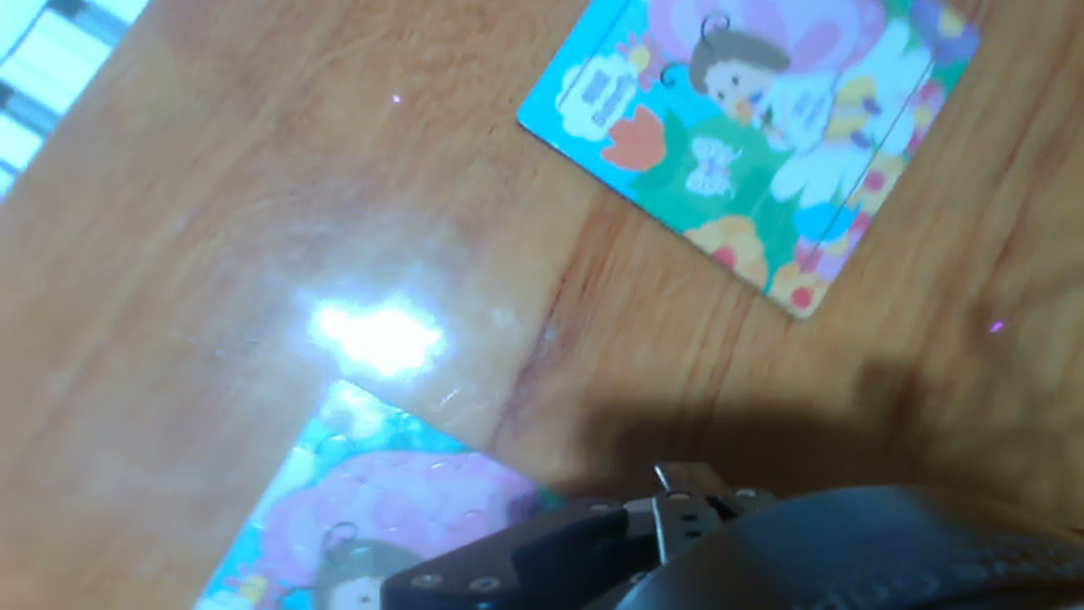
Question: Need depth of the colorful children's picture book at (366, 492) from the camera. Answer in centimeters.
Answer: Approximately 29.7 centimeters

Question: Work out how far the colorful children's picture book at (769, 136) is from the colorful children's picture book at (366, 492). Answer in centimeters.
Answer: Approximately 22.0 centimeters

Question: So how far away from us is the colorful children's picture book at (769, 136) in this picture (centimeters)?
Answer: Approximately 32.5 centimeters

